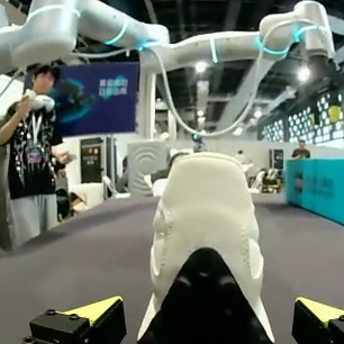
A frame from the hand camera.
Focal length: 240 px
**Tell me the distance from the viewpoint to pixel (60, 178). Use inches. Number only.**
137.1

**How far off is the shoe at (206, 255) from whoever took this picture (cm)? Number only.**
10.1

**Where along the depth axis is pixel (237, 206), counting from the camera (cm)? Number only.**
11.2

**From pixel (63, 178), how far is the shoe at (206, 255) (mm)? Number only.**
3916

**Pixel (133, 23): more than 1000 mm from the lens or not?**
no

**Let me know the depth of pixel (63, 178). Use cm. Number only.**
358.6

